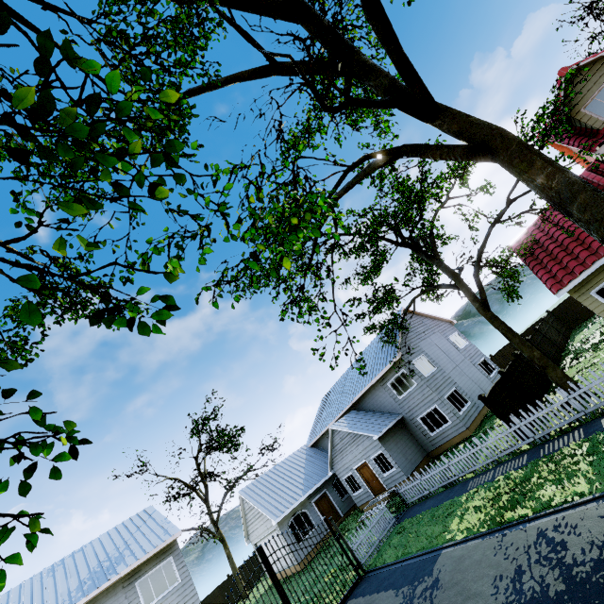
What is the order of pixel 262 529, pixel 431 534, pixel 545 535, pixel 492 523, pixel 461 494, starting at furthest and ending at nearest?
pixel 262 529, pixel 461 494, pixel 431 534, pixel 492 523, pixel 545 535

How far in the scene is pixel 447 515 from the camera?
11742 millimetres

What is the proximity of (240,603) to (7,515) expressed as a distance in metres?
34.6

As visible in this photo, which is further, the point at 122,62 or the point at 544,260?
the point at 544,260

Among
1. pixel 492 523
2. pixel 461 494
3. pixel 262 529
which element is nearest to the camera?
pixel 492 523

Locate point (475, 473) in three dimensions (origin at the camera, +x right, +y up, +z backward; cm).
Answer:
(758, -749, -1321)

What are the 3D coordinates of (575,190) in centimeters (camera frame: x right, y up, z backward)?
(651, 267, -720)

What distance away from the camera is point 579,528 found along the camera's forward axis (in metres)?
6.58

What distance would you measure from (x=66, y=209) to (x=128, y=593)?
23002 millimetres

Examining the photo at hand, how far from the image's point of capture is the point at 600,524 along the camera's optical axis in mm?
6285

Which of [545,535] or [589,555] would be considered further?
[545,535]

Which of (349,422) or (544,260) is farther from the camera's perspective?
(349,422)

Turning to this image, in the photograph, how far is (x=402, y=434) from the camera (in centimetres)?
2130

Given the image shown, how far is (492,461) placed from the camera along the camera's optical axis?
1262 cm

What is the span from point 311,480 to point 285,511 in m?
3.51

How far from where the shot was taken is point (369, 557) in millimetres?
13906

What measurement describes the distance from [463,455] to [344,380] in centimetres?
1673

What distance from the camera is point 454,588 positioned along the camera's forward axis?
25.9 feet

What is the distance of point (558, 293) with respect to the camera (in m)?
13.9

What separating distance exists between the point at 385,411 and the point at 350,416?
2.71 m

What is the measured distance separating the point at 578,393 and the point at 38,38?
14512mm

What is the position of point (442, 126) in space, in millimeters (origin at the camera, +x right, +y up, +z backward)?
(4162, 5199, -8969)

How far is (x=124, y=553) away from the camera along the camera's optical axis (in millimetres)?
17719
